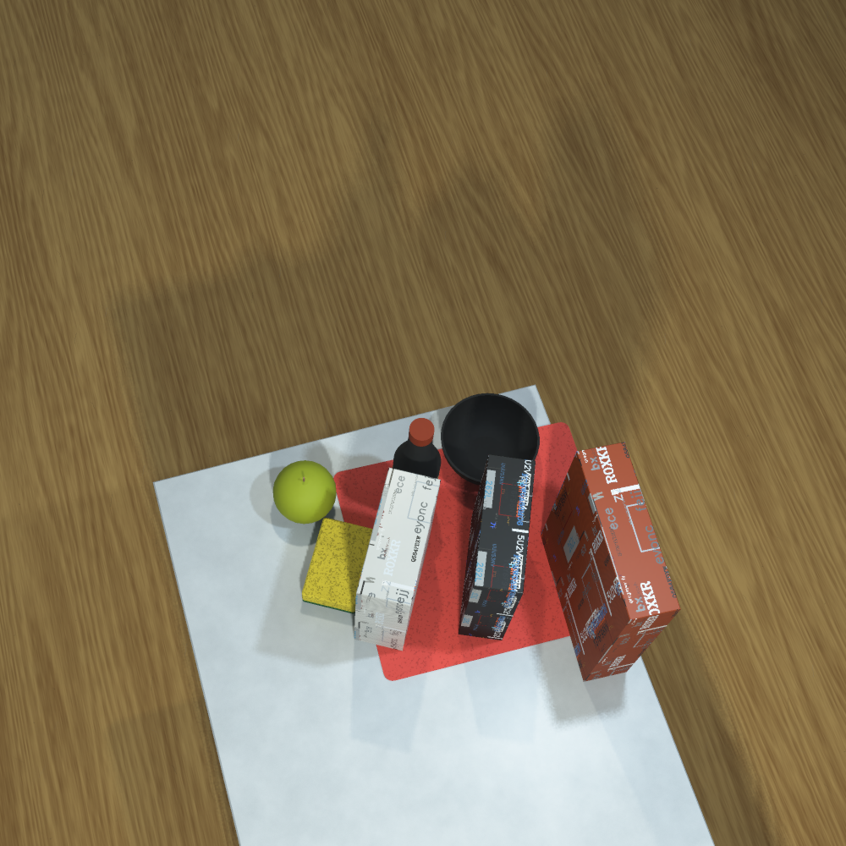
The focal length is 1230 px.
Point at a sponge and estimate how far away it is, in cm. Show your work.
Pixel: (337, 565)
Opposite edges: (327, 606), (347, 522)
Span in the image = √((347 − 327)² + (606 − 522)²) = 86 px
Real span ≈ 11.4 cm
Distance from the camera = focal length × real span / span in the image = 1230 × 11.4 / 86 = 163.0 cm
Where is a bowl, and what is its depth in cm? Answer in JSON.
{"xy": [486, 433], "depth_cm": 171.0}
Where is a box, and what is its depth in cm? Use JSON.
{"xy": [607, 563], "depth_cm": 136.5}
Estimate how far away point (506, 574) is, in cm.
141.4
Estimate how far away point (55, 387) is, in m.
2.367
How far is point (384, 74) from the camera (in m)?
2.746
